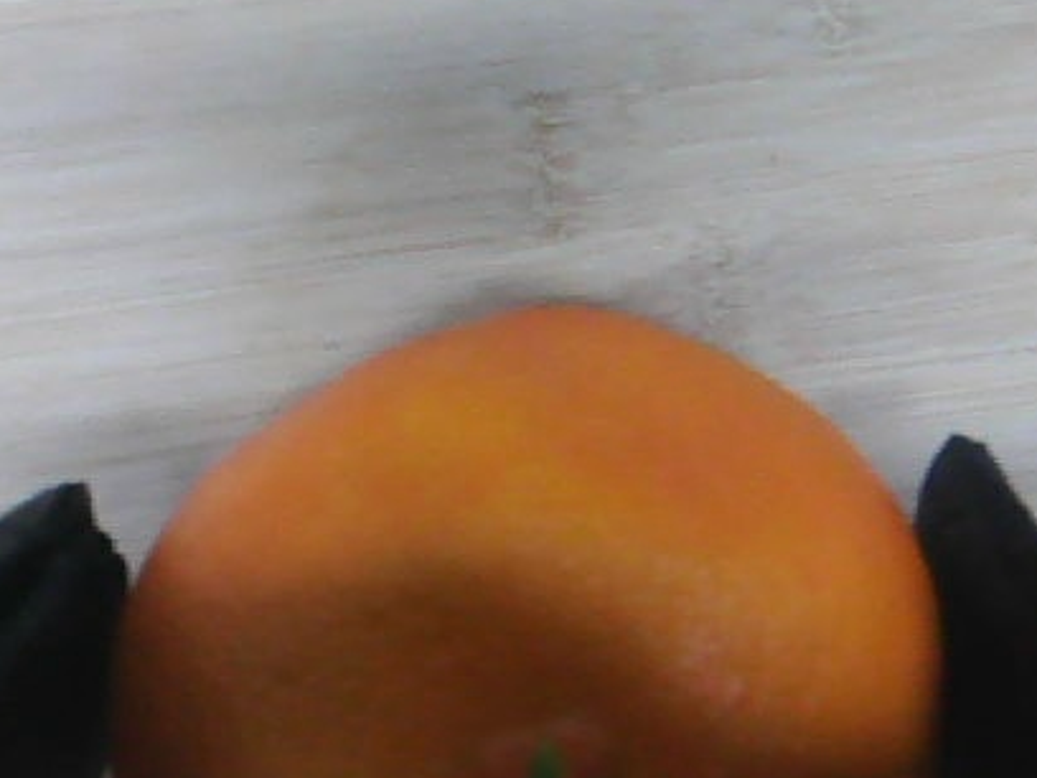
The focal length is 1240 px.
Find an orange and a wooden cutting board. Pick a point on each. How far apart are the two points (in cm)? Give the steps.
Orange: at (527, 669), depth ≈ 8.8 cm
Wooden cutting board: at (166, 85), depth ≈ 15.3 cm
Difference across the image ≈ 7.0 cm
Depth difference = 15.3 − 8.8 = 6.5 cm
Distance = √(difference across the image² + depth difference²) = √(7.0² + 6.5²) = 9.6 cm
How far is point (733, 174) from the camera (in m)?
0.16
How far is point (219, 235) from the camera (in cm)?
15.1
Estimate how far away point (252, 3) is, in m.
0.15
